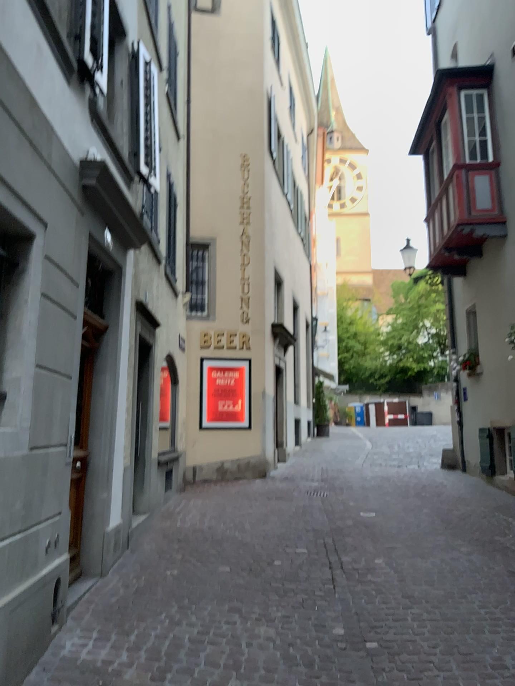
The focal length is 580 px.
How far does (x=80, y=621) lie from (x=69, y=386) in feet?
4.89

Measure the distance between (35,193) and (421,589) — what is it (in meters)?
3.92

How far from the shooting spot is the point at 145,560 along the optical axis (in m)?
4.86

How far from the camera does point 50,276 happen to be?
3.27 meters

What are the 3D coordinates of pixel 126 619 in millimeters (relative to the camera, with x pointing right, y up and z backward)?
(-856, -1797, -3729)

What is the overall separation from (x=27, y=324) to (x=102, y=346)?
6.04 ft

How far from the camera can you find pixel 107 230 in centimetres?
439

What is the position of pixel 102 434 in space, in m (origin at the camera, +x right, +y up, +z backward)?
(-1.28, -0.76, -4.70)

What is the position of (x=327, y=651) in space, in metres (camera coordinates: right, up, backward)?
(0.41, -1.86, -3.46)

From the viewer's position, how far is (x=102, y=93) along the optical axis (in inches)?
163

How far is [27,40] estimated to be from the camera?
2.85 metres

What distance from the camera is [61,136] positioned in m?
3.41

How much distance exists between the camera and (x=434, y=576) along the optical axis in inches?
187

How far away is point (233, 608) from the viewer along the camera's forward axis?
4.01 m

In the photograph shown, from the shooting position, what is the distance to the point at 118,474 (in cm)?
493

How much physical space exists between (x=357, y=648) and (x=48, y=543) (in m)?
1.95

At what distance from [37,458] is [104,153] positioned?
7.72 feet
